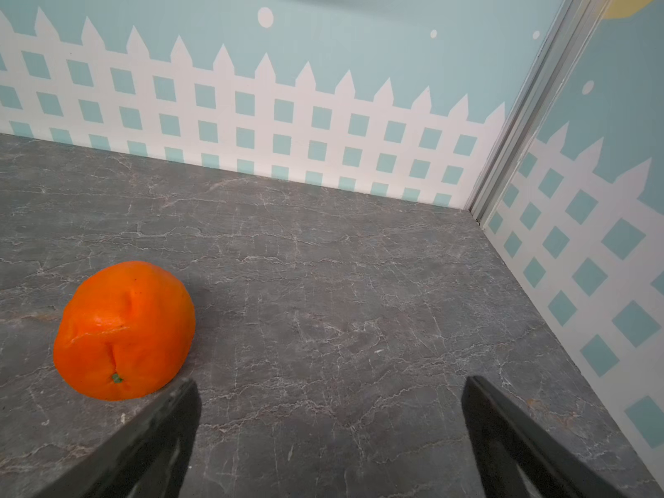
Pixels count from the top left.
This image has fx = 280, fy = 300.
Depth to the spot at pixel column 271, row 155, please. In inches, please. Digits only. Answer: 18.5
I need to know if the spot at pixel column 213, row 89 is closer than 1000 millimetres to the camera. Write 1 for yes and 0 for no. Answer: 1
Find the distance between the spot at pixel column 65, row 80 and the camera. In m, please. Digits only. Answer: 0.406
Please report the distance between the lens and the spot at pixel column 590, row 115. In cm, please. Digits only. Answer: 33.0
